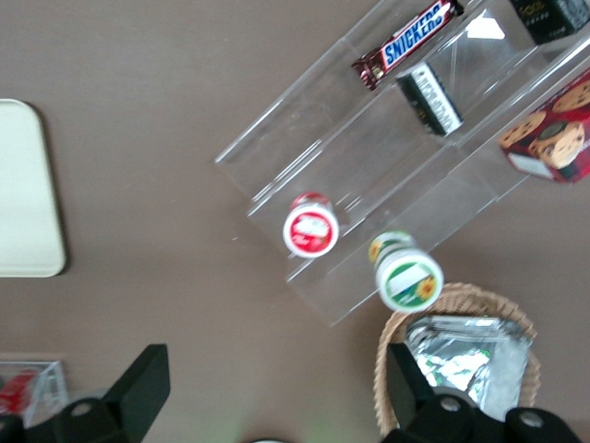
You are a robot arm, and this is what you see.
viewer distance to pixel [379, 364]: 0.571 m.
depth at pixel [65, 317]: 0.618 m.
depth to pixel [25, 4]: 0.493 m.
3D dist pixel [25, 4] to pixel [125, 235]: 0.332 m.
nearer the camera, pixel [266, 124] or pixel [321, 416]: Pixel [266, 124].
